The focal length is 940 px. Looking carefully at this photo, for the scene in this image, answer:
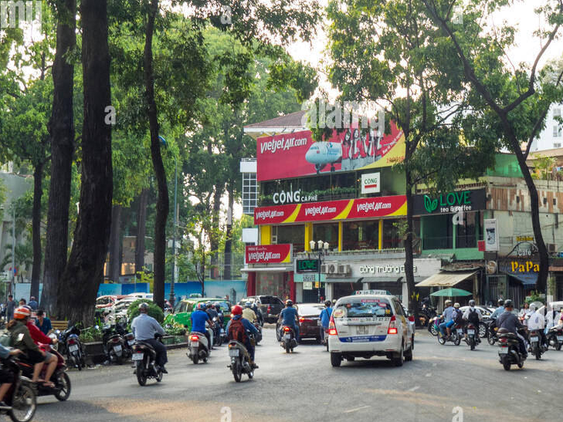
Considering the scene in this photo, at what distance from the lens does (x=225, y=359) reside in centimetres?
2886

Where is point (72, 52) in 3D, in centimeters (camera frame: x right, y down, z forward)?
(-606, -462, 2752)

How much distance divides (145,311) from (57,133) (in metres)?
8.54

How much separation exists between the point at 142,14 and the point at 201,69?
113 inches

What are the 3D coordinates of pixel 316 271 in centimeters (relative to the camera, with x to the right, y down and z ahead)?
(240, 411, 6462)

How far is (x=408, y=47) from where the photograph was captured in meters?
40.7

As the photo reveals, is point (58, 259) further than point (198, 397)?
Yes

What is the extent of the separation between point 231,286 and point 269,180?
9893 mm

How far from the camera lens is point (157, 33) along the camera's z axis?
3240 centimetres

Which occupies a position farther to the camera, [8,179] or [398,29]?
[8,179]

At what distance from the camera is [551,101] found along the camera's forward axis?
111 feet

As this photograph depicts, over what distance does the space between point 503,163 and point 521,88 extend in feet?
67.0

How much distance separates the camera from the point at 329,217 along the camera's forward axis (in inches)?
2514

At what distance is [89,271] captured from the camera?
71.3ft

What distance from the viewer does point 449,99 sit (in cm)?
4081

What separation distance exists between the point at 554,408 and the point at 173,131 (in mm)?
24589

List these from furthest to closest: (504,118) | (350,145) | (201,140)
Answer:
(201,140) > (350,145) > (504,118)

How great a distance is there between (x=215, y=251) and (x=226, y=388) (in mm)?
60070

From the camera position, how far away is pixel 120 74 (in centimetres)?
3086

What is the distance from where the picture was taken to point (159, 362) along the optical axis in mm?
19258

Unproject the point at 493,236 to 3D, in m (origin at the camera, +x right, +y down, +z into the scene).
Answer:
(11.51, 1.40, 50.61)

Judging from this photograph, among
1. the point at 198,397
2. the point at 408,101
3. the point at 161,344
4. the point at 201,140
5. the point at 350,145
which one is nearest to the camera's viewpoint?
the point at 198,397

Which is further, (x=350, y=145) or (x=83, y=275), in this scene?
(x=350, y=145)
